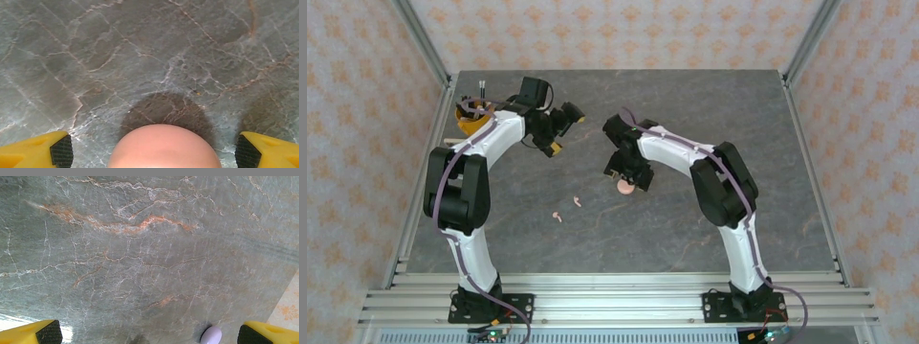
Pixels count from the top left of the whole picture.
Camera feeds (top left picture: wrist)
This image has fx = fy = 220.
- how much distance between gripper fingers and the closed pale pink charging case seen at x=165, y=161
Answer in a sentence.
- The closed pale pink charging case seen at x=165, y=161 is located 13mm from the end effector's fingertips.
